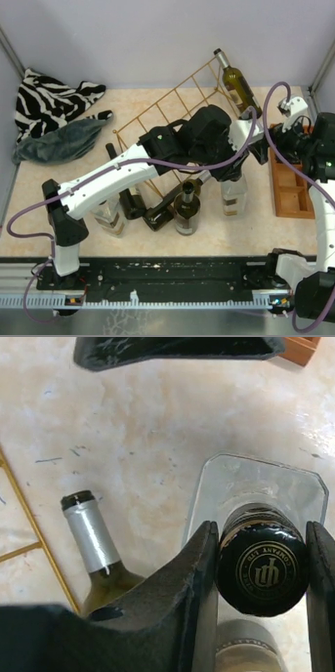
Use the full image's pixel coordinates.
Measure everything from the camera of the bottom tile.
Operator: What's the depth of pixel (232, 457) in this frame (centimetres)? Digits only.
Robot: 41.4
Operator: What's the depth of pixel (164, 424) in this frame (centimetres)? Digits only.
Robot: 42.7
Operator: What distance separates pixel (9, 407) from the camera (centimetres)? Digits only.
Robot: 44.5
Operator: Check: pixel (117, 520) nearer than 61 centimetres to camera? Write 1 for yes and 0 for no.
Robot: 1
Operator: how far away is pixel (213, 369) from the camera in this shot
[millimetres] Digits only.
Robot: 422
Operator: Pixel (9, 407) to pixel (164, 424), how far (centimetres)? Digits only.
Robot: 14.9
